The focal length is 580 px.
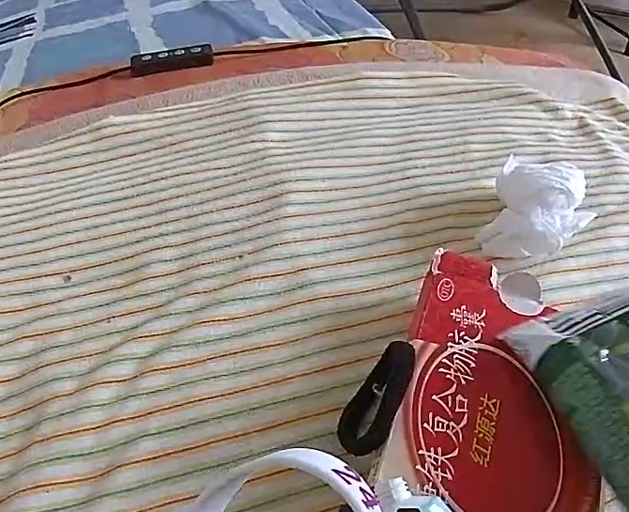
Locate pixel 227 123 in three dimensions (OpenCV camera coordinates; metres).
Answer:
(-0.051, -0.078, 0.329)

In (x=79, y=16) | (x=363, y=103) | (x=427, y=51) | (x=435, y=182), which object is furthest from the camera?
(x=79, y=16)

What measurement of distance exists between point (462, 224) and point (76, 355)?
0.183 meters

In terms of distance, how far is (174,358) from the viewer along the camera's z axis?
21.2 cm

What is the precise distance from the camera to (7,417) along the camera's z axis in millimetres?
190

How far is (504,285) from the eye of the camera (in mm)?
219

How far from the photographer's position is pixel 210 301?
23.4 cm

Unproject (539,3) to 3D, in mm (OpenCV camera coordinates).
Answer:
(710, -882, 1713)

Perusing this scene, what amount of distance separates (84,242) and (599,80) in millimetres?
430

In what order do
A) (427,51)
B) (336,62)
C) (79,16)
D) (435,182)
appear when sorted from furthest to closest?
1. (79,16)
2. (427,51)
3. (336,62)
4. (435,182)

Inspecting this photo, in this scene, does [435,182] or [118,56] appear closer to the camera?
[435,182]

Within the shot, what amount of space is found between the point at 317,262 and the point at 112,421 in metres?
0.109

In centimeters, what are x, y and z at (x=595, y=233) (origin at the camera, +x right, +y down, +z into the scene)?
(14.6, -1.7, 28.0)

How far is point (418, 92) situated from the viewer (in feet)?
1.223

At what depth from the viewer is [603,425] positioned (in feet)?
0.499

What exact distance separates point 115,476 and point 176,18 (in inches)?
21.82

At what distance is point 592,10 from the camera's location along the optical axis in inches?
65.29

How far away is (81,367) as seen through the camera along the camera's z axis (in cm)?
20.8

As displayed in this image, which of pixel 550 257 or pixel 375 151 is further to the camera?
pixel 375 151

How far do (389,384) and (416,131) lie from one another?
0.199 m

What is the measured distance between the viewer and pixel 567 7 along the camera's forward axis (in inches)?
68.92

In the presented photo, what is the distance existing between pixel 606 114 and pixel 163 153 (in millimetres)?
325
